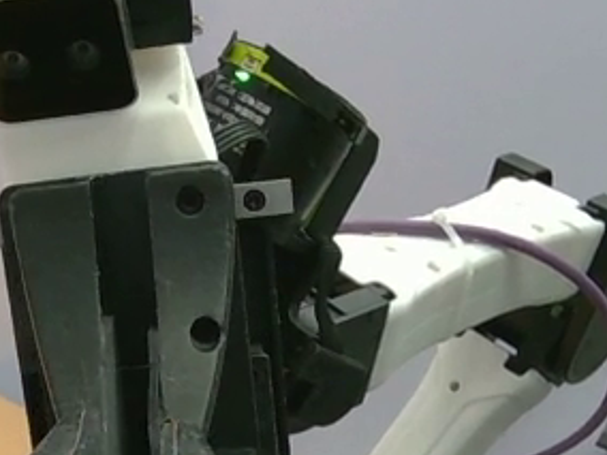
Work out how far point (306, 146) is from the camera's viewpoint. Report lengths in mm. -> 283
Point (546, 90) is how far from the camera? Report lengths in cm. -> 80.5
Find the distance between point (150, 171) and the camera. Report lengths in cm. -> 20.6
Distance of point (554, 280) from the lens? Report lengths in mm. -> 487
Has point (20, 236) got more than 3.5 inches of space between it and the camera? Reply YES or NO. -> YES.
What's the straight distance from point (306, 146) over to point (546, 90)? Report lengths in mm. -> 571
